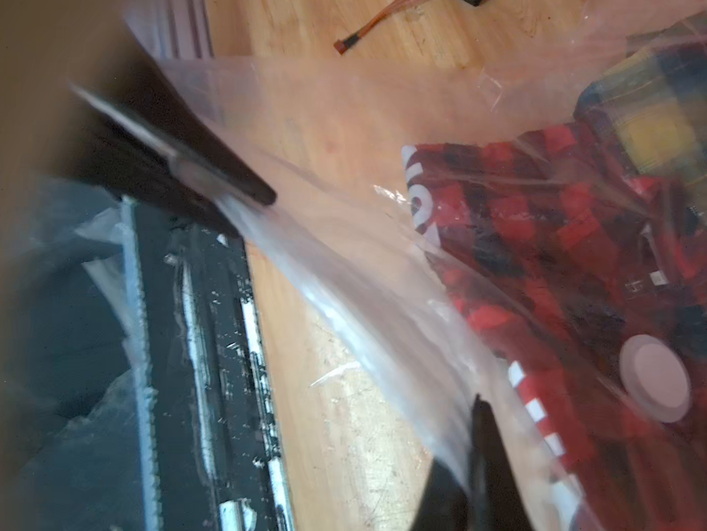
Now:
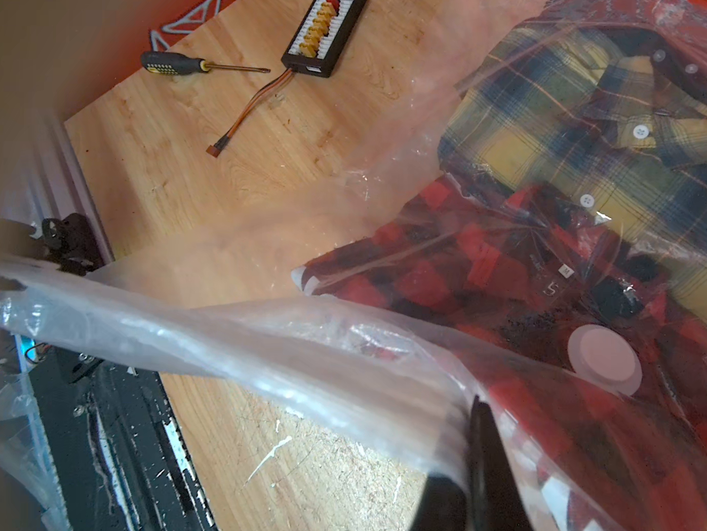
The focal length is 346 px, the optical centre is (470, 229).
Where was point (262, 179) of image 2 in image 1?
[383, 94]
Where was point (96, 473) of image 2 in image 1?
[175, 322]
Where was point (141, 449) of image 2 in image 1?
[218, 316]
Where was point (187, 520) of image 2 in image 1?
[248, 398]
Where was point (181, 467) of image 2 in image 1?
[251, 348]
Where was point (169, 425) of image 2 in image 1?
[247, 305]
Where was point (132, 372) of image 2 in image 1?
[222, 241]
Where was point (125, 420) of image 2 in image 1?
[208, 283]
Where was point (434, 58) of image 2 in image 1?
[597, 22]
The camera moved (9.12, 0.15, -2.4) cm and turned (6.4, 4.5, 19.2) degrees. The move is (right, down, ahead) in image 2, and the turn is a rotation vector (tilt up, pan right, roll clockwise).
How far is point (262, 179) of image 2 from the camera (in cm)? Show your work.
In image 1: (383, 94)
Lens distortion: small, but non-square pixels can throw off triangulation
Estimated depth ≈ 43.5 cm
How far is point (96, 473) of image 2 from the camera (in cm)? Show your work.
In image 1: (175, 322)
Lens distortion: small, but non-square pixels can throw off triangulation
Estimated depth ≈ 34.1 cm
